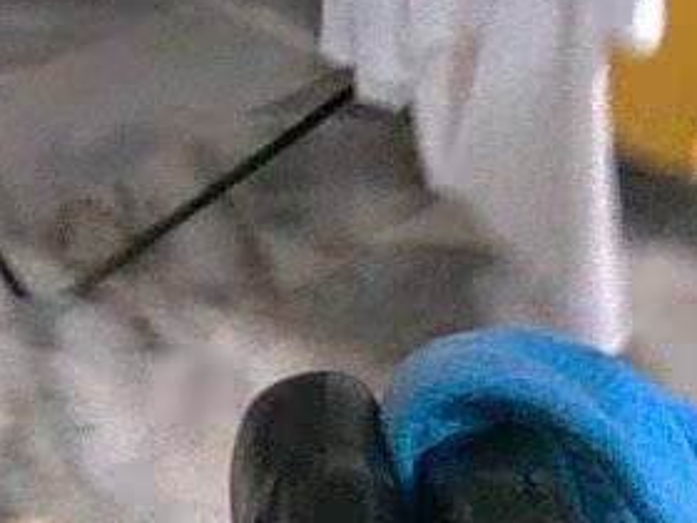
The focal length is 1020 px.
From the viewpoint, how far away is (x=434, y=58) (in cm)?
76.7

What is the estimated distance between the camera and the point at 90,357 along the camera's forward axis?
1.045 m

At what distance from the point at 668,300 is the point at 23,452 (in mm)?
657

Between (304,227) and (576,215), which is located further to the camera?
(304,227)

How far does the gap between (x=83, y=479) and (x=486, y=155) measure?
0.478 meters

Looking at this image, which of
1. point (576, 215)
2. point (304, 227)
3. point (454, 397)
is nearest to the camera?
point (454, 397)

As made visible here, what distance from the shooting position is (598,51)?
703 millimetres

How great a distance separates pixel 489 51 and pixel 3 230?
0.691 meters

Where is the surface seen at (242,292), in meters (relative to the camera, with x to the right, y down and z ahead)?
(-0.114, 0.035, 1.095)

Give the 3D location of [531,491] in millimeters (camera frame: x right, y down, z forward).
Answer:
(13, 16, 71)

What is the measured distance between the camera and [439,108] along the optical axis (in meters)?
0.792

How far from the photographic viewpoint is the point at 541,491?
0.236 feet

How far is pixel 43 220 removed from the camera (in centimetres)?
120.8

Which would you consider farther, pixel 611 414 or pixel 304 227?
pixel 304 227

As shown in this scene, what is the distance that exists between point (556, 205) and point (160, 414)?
0.440 meters

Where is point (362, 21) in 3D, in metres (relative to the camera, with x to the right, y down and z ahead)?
(0.010, -0.174, 0.771)

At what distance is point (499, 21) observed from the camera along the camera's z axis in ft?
2.388

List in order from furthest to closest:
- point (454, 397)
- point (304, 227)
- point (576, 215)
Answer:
point (304, 227)
point (576, 215)
point (454, 397)

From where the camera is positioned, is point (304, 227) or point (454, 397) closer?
point (454, 397)

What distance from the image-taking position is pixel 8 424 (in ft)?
3.251

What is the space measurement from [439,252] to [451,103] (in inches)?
13.40

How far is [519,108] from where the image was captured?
2.501 ft
